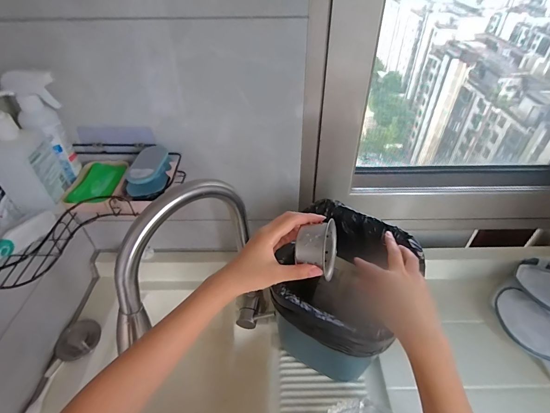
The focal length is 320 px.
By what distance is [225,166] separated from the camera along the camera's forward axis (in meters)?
0.641

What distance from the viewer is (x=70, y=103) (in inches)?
21.63

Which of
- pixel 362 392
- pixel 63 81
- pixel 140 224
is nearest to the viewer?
pixel 140 224

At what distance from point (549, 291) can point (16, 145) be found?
1.015 m

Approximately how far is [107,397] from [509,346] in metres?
0.727

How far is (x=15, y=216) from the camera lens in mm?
490

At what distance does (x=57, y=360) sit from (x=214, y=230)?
15.97 inches

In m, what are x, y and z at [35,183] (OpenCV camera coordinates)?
(-0.371, -0.036, 0.489)

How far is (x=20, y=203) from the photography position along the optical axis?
0.497 meters

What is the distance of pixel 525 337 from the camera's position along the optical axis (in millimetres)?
630

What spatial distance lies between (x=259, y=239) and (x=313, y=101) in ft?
0.910

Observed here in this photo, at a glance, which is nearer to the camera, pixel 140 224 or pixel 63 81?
pixel 140 224

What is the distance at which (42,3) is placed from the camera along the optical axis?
475 mm

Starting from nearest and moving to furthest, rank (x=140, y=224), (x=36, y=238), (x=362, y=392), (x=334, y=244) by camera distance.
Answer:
(x=140, y=224), (x=334, y=244), (x=36, y=238), (x=362, y=392)

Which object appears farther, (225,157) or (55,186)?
(225,157)

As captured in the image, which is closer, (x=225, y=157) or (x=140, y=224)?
(x=140, y=224)

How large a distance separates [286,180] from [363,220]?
0.211 m

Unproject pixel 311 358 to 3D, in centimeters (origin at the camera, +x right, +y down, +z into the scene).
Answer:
(7.3, 30.5, 63.6)

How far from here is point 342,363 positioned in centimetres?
60.6

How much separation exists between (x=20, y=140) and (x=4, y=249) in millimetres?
160

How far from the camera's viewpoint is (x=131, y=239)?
38.2 centimetres

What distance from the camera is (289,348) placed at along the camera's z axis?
0.650 meters

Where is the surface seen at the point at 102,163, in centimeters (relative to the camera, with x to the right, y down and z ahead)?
(-33.0, -8.3, 60.4)
